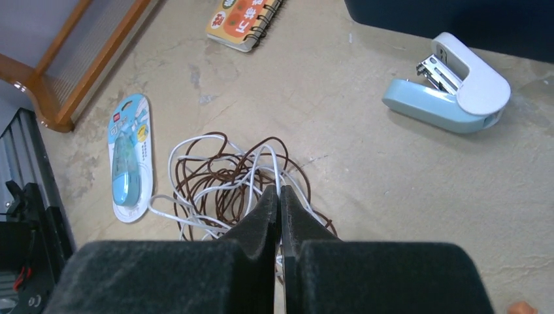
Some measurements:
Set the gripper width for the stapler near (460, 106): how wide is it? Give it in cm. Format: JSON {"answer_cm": 5.8}
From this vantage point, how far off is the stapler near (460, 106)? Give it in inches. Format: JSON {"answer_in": 6.5}
